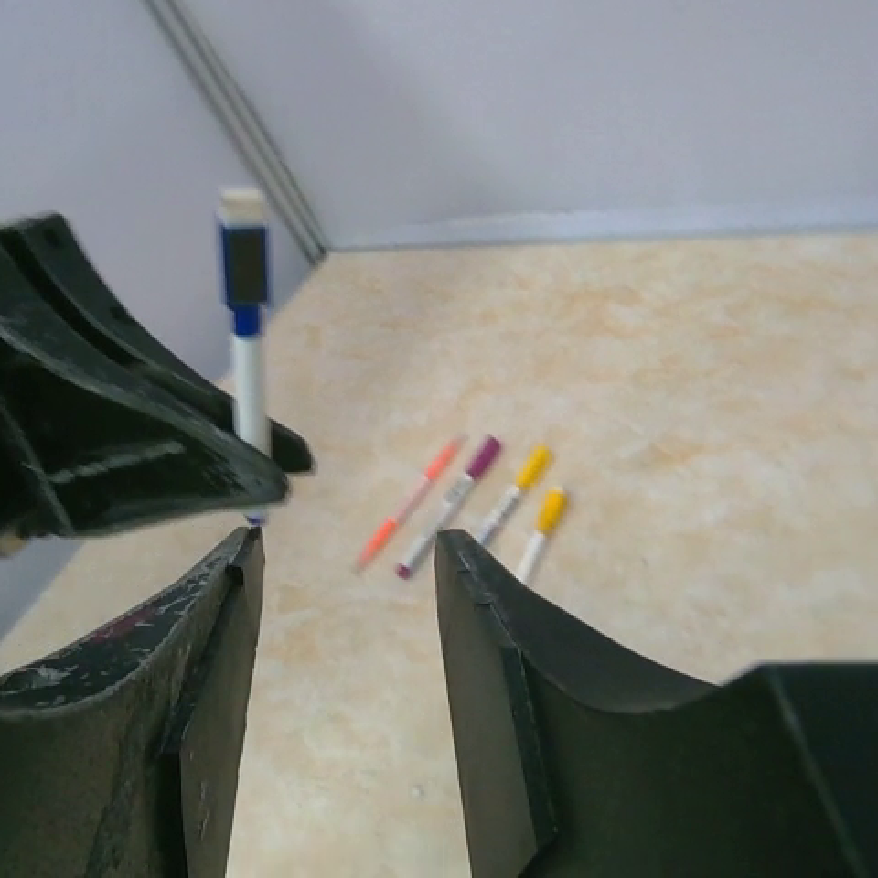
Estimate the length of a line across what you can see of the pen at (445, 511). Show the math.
Actual size ≈ 13.9 cm
Edges: (400, 576), (496, 440)
Size in pixels = √((496 − 400)² + (576 − 440)²) = 166 px
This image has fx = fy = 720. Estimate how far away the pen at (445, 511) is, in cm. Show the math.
Distance from the camera = focal length × actual size ÷ size in pixels = 720 × 13.9 ÷ 166 = 60.3 cm
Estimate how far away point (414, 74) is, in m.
0.746
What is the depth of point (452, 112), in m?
0.756
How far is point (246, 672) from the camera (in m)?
0.123
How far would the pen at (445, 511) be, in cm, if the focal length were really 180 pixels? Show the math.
Distance from the camera = focal length × actual size ÷ size in pixels = 180 × 13.9 ÷ 166 = 15.1 cm
